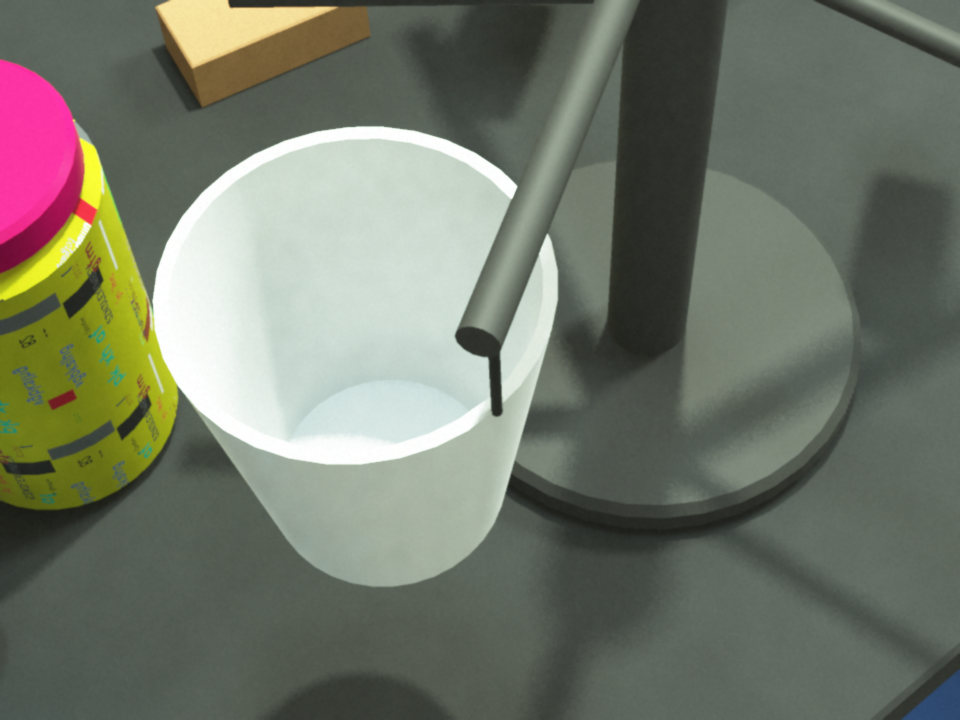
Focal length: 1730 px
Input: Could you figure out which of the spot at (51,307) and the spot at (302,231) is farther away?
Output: the spot at (51,307)
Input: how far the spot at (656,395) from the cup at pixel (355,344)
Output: 154 millimetres
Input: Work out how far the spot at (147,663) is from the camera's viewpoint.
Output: 530 millimetres
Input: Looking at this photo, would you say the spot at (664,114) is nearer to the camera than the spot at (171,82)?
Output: yes
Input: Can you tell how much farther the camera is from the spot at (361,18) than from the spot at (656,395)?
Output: 92 millimetres
